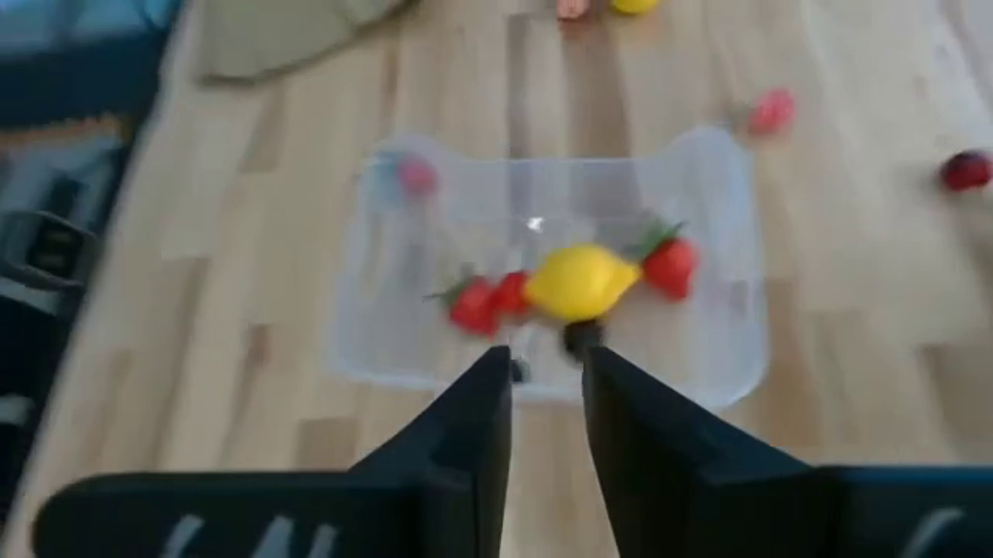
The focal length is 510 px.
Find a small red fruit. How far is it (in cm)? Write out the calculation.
Position in the image: (512, 303)
Edges: (512, 273), (512, 315)
Span in the image = 315 - 273 = 42 px
Actual span ~ 2.5 cm
Distance = focal length * actual span / span in the image = 510 * 2.5 / 42 = 30.4 cm
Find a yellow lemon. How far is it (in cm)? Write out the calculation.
Position in the image: (577, 285)
Edges: (548, 313), (609, 251)
Span in the image = sqrt((609 - 548)**2 + (313 - 251)**2) = 87 px
Actual span ~ 4.9 cm
Distance = focal length * actual span / span in the image = 510 * 4.9 / 87 = 28.7 cm
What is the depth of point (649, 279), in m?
0.301
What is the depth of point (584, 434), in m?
0.285
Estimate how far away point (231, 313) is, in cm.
34.4
